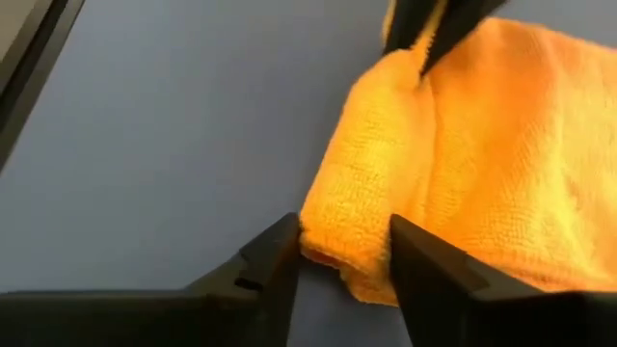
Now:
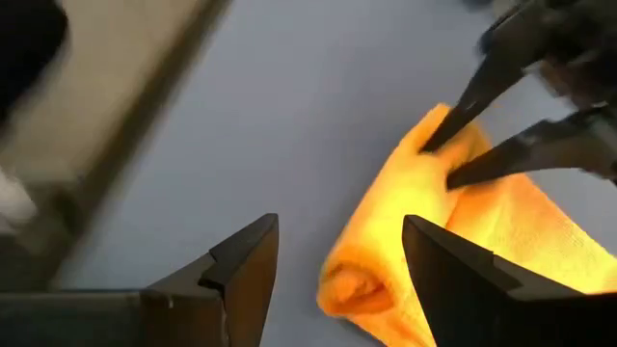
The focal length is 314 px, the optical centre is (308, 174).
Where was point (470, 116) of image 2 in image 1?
moved
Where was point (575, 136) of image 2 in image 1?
moved
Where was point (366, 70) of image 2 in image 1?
out of view
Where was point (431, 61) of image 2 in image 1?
out of view
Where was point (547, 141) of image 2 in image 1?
moved
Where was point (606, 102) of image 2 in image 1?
out of view
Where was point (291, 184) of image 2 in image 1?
[213, 154]
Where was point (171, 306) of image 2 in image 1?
on the gripper
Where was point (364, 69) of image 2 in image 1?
out of view
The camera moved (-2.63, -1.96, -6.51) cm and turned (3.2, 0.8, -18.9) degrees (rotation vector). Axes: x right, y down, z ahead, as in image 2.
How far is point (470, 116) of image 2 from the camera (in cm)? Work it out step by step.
Same point in image 1: it moved, so can't triangulate
Depth by eye ~ 19.0 cm
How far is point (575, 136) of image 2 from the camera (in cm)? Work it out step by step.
Same point in image 1: it moved, so can't triangulate
Depth by eye ~ 16.0 cm
